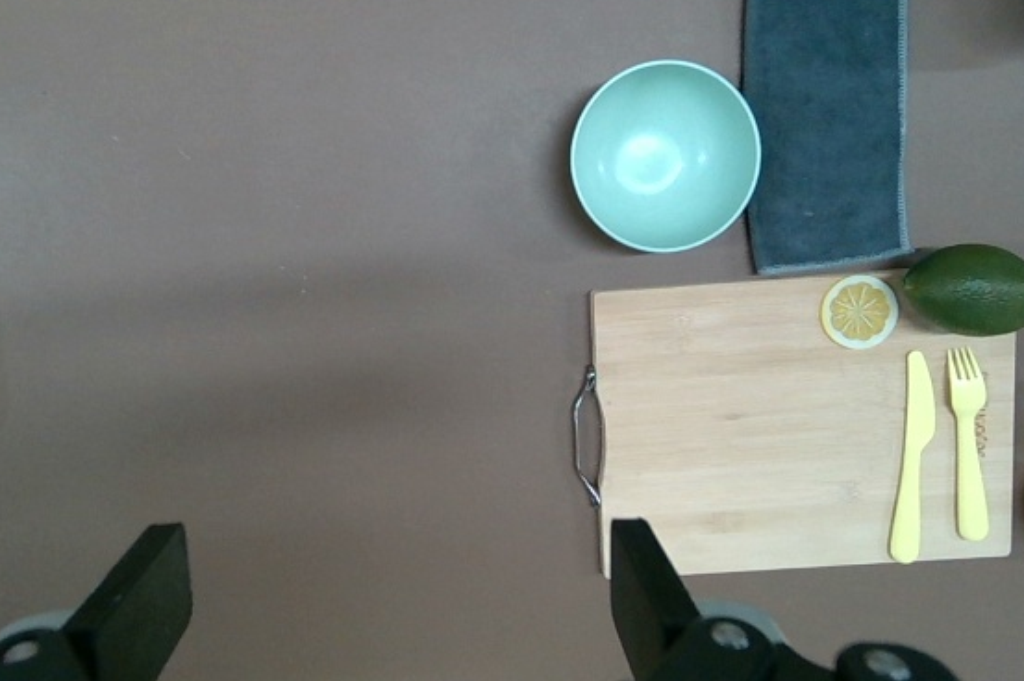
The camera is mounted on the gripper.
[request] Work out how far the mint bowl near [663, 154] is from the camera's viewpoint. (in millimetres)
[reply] Around 543 mm.
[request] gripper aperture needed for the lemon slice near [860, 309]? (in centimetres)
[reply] Around 5.9 cm.
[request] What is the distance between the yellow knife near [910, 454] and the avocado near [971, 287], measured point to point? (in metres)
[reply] Around 0.152 m.
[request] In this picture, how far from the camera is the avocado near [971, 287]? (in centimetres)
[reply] Around 49.3 cm.
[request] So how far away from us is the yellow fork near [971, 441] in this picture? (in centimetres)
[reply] Around 56.2 cm.
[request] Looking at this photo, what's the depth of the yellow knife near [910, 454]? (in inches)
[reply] Around 22.2 in.
